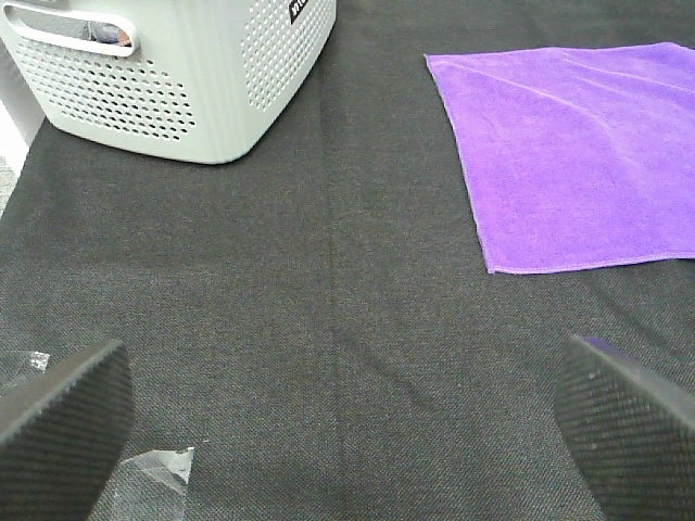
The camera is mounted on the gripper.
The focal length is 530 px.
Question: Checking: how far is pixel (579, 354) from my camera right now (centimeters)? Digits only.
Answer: 11.2

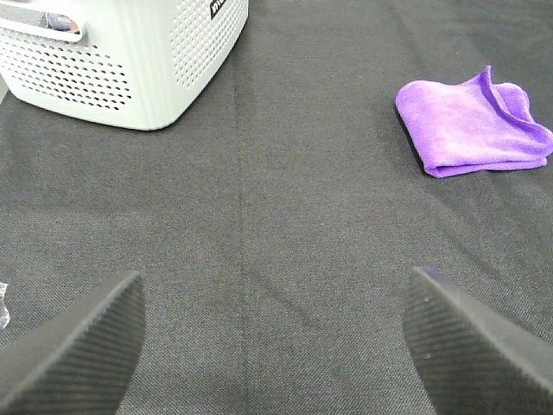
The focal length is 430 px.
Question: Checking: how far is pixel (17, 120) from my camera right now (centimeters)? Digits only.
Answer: 54.5

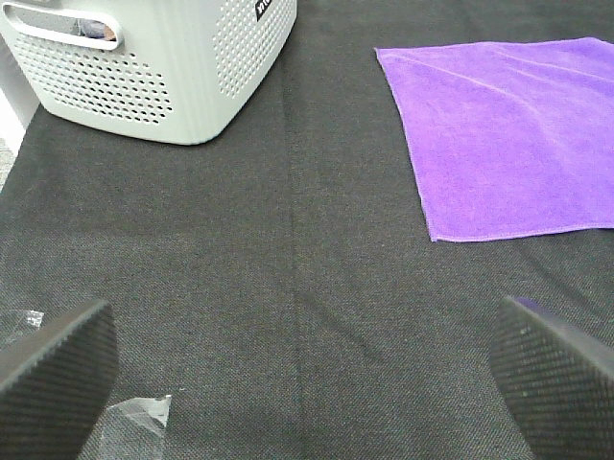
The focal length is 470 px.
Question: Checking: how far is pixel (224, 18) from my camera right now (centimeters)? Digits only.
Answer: 47.9

